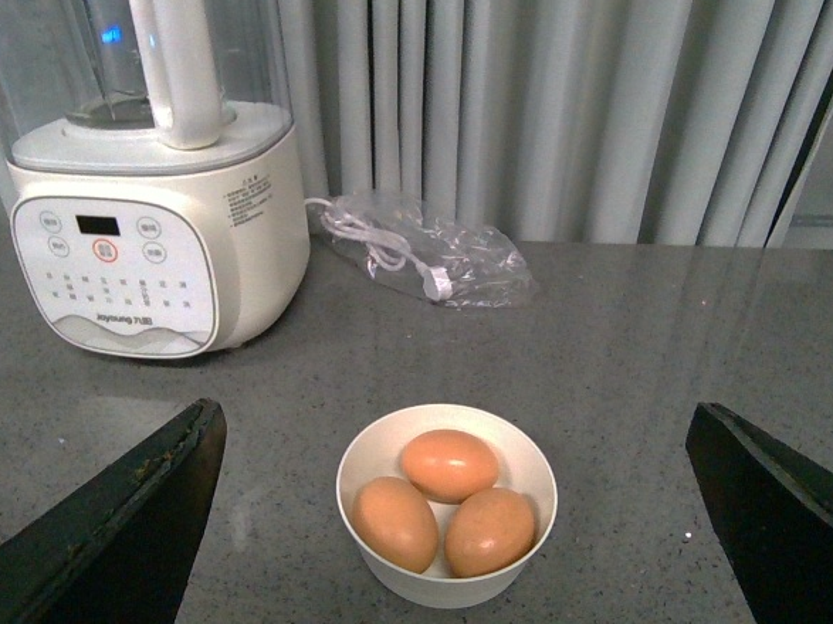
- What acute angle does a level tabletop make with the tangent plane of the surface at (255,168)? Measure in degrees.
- 87 degrees
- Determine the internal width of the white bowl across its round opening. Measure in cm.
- 10.8 centimetres
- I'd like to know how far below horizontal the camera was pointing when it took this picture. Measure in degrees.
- 33 degrees
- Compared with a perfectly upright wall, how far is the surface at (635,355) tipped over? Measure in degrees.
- 90 degrees
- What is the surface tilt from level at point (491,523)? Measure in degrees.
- 5 degrees
